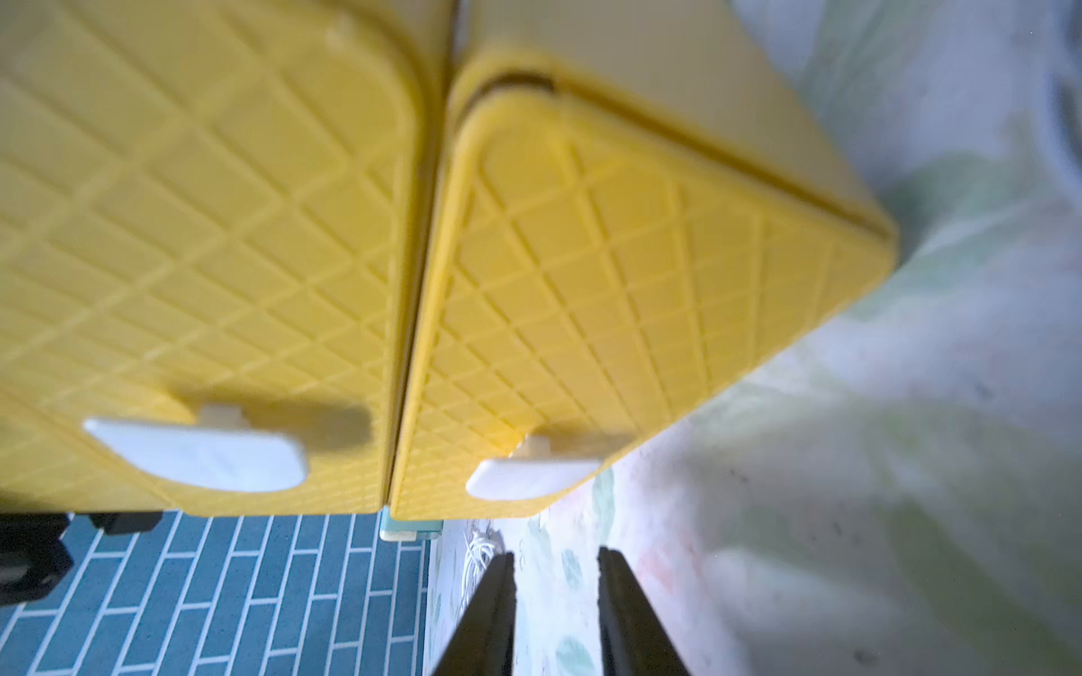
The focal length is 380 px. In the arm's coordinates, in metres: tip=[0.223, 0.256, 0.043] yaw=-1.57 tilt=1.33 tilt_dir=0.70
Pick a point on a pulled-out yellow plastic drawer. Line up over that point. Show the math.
Pulled-out yellow plastic drawer: pixel (220, 134)
Where the gripper would land: (669, 562)
Error right in the picture ≈ 0.061 m, ignoring height (the point only appears left of the landing spot because of the viewpoint)
Error up in the picture ≈ 0.046 m
Picture right, in the arm's axes = (cos(yaw), sin(yaw)) = (cos(-1.57), sin(-1.57)) = (0.001, -1.000)
Picture up, in the arm's axes = (-sin(yaw), cos(yaw)) = (1.000, 0.001)
Move = error right × picture right + error up × picture up = 0.061 × (0.001, -1.000) + 0.046 × (1.000, 0.001) = (0.046, -0.061) m
Target = tip + move = (0.223, 0.256) + (0.046, -0.061) = (0.269, 0.195) m
Distance to move = √(0.046² + (-0.061)²) = 0.076 m
Lined up before the move (within 0.02 m)? 0.076 ≥ 0.02, so no
